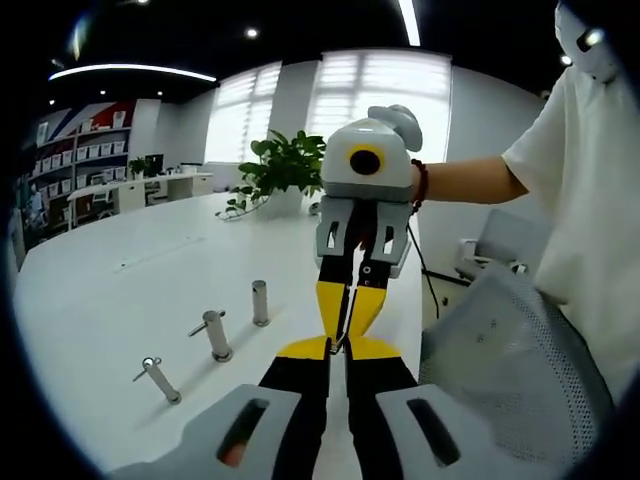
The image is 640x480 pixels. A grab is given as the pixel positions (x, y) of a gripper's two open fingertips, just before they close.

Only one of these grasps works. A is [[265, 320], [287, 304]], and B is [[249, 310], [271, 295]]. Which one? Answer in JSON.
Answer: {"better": "B", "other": "misses"}

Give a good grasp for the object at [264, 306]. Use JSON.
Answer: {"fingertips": [[245, 302], [274, 302]]}

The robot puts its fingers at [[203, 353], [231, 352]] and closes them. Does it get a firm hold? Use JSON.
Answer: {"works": false, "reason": "misses"}

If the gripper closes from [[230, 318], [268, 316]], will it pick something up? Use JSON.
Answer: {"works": false, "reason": "misses"}

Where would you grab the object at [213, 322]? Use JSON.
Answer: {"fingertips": [[196, 335], [236, 337]]}

